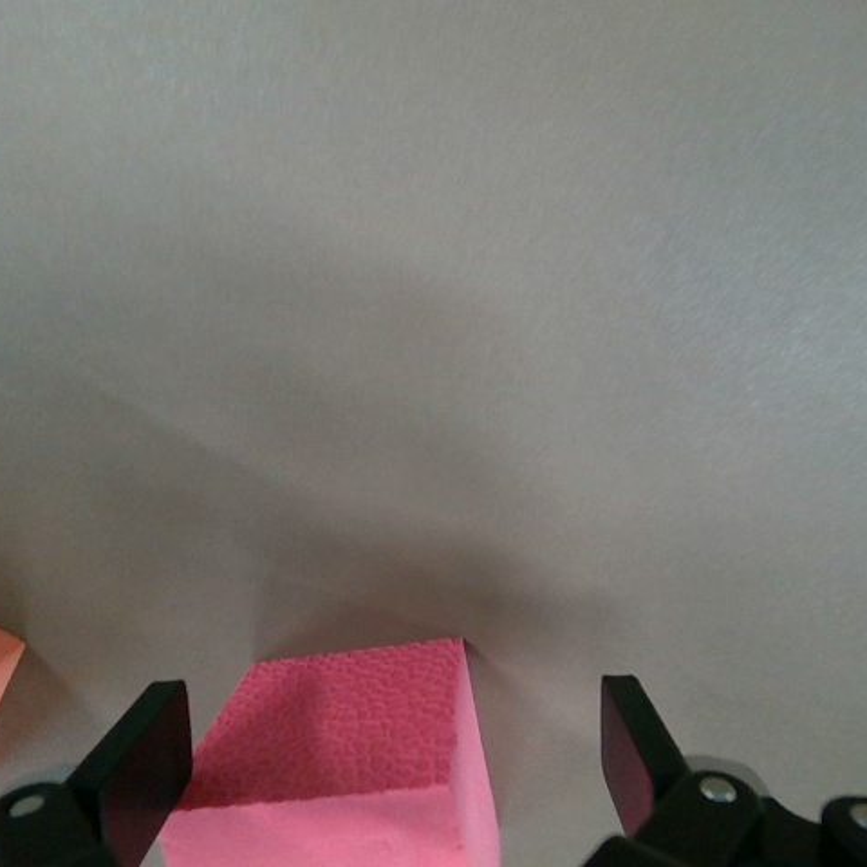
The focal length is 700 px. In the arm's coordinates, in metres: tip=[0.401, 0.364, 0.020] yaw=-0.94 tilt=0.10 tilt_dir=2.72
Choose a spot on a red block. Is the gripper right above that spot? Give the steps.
Red block: pixel (340, 779)
Spot straight below the gripper: (395, 690)
Error right in the picture: about -0.007 m
Error up in the picture: about -0.002 m
Picture right, in the arm's axes = (cos(yaw), sin(yaw)) = (cos(-0.94), sin(-0.94)) = (0.590, -0.808)
Picture up, in the arm's axes = (-sin(yaw), cos(yaw)) = (0.808, 0.590)
Move = error right * picture right + error up * picture up = -0.007 * (0.590, -0.808) + (-0.002) * (0.808, 0.590) = (-0.006, 0.004) m
New position = tip + move = (0.401, 0.364) + (-0.006, 0.004) = (0.395, 0.368) m
Distance to move = sqrt((-0.006)^2 + 0.004^2) = 0.007 m
Lined up (within 0.02 m)? 0.007 < 0.02, so yes
